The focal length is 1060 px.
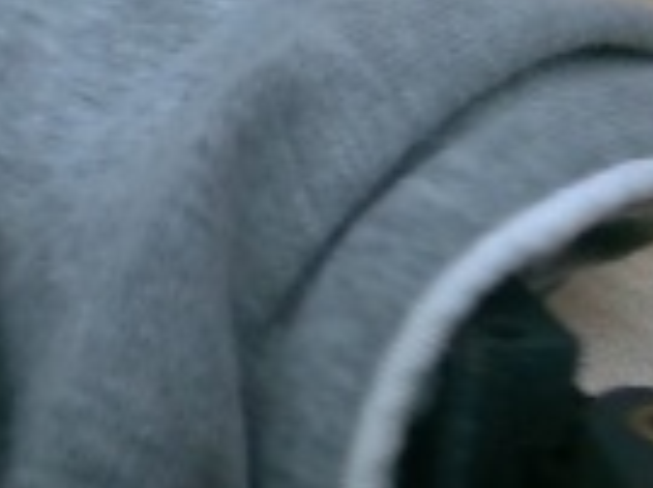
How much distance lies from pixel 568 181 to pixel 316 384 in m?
0.02

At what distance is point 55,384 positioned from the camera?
7.4 centimetres

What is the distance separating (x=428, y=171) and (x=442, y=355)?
0.01 m

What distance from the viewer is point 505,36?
86 mm

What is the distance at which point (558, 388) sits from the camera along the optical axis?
0.08 metres

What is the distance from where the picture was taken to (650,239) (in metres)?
0.09

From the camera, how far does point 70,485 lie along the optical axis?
7.1 centimetres

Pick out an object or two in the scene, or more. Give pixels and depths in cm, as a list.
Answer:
- grey fabric [282,330]: 8.0 cm

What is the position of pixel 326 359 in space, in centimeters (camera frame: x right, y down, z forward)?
(0.0, 0.8, 7.9)

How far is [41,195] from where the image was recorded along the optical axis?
0.303 ft

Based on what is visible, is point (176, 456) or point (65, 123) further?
point (65, 123)

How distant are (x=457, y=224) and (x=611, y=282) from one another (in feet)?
0.15

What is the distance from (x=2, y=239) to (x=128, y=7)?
0.03m

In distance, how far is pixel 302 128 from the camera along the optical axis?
0.08 meters

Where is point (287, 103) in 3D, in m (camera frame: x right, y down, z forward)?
(-0.003, -0.011, 0.083)

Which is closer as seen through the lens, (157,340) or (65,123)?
(157,340)

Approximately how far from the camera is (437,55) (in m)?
0.09
